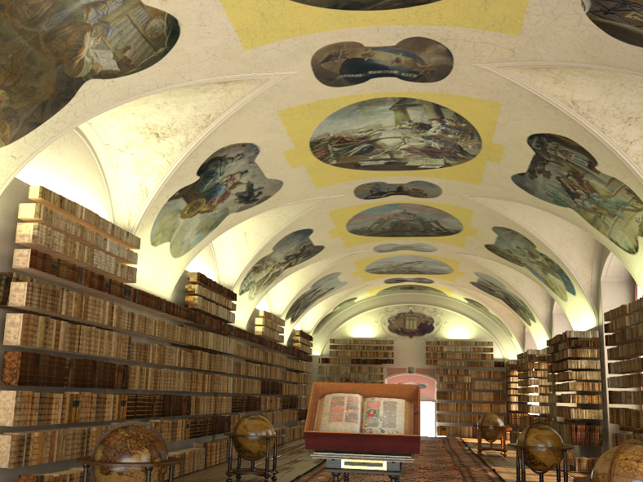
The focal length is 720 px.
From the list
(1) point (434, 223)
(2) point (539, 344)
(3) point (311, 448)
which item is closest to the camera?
(3) point (311, 448)

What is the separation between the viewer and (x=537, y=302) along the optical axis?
1118 inches

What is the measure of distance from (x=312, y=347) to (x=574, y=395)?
60.9 feet

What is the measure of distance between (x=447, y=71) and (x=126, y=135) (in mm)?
6053

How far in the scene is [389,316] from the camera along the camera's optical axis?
39.1 m

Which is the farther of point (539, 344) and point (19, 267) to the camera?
point (539, 344)

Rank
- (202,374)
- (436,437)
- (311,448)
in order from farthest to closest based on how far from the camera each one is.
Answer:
(436,437) → (202,374) → (311,448)

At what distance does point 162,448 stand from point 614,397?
417 inches

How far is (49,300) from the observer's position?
10927 millimetres

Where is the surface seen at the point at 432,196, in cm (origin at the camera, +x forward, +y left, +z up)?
(2054, -312, 127)

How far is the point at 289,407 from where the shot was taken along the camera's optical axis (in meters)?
30.6

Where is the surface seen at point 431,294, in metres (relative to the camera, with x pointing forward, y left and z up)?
(38.98, -5.88, -2.89)

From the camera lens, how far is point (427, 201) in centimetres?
2109

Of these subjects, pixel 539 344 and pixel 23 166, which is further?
pixel 539 344

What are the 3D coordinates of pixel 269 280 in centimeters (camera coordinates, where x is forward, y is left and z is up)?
(2526, 182, -140)

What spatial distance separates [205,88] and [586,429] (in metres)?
14.2

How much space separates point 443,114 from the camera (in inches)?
575

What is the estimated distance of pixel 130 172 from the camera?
14.3 metres

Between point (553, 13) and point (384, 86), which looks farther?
point (384, 86)

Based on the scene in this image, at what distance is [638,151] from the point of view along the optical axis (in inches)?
511

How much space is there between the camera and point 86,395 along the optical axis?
12.1m

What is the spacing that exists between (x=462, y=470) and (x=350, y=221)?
8392mm

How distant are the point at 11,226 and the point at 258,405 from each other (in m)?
15.2
